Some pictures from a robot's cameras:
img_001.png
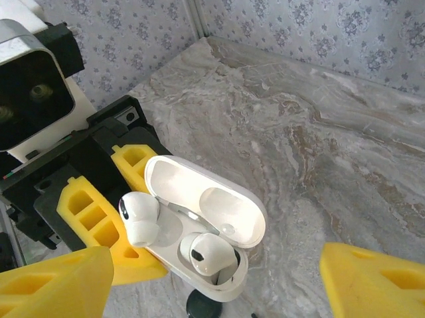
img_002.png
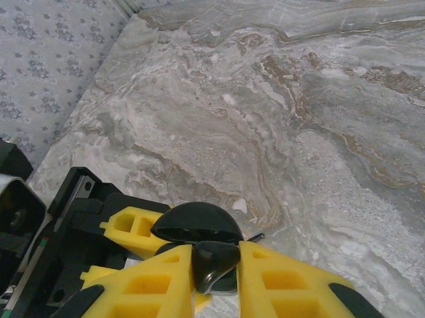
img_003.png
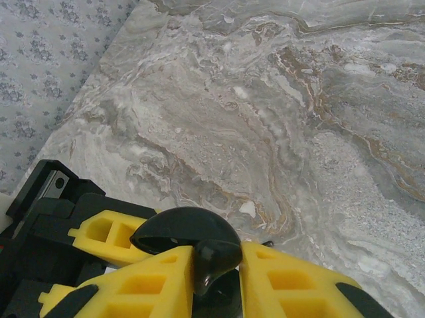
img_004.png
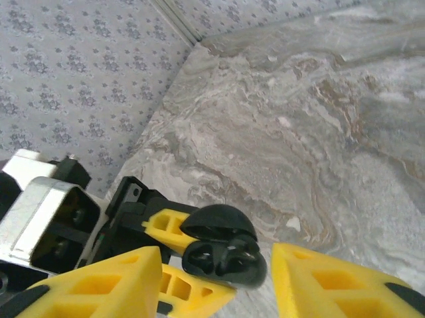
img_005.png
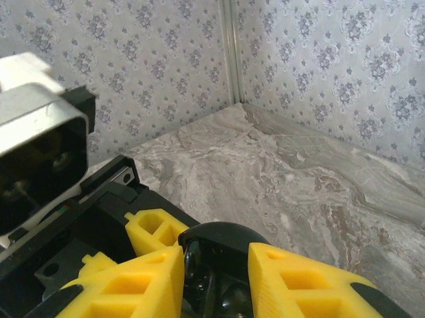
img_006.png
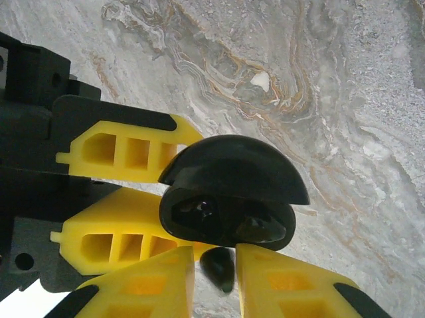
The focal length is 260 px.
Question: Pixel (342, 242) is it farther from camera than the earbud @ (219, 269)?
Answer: yes

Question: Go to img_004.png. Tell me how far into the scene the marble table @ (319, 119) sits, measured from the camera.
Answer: roughly 406 millimeters

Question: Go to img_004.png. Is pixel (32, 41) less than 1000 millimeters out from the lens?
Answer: yes

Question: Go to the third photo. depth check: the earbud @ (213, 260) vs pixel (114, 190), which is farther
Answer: pixel (114, 190)

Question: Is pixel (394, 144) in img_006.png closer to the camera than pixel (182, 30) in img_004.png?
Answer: yes

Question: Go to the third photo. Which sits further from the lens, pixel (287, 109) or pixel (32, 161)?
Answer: pixel (32, 161)

